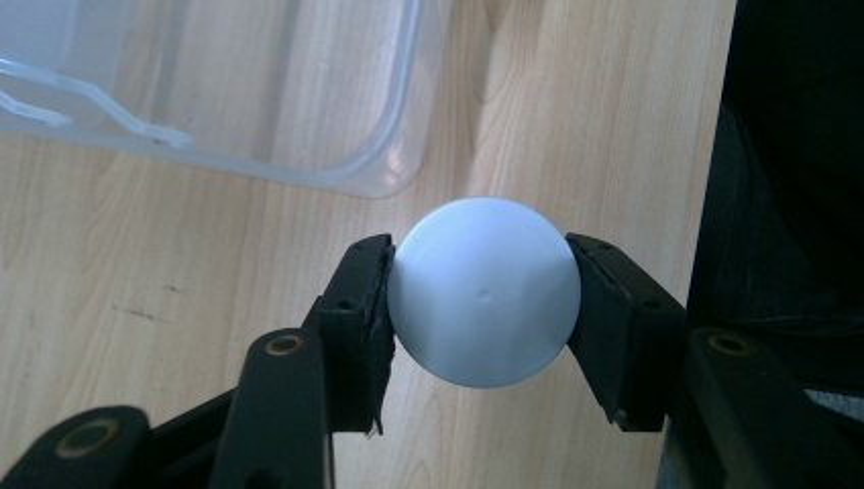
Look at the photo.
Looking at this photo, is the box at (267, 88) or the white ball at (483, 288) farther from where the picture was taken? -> box
